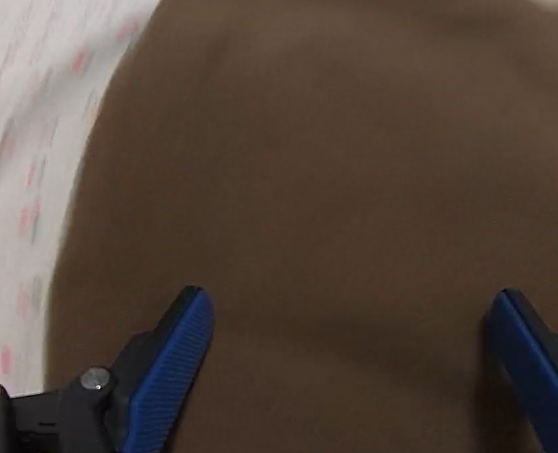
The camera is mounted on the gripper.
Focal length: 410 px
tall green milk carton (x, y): Not in frame.
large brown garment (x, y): 408,179
